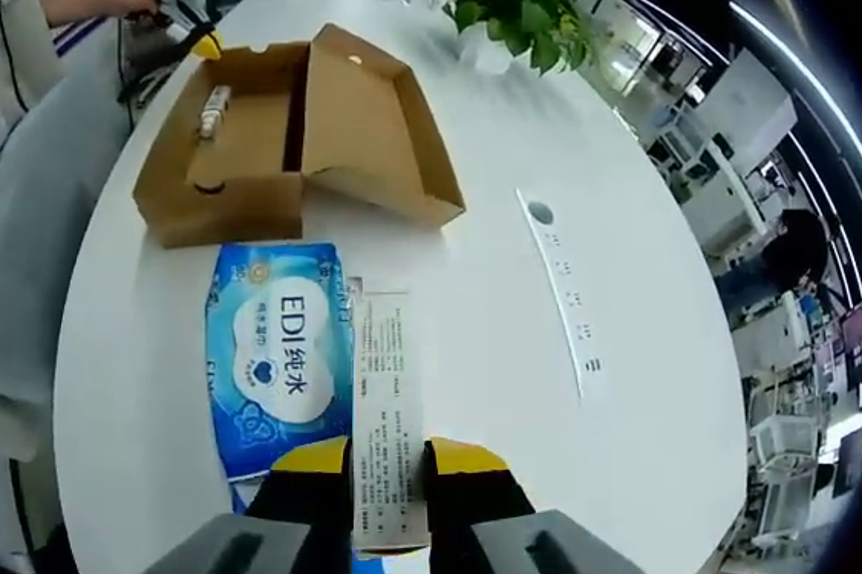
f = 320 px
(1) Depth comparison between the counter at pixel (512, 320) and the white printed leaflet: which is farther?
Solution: the counter
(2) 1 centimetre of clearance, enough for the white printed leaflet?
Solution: no
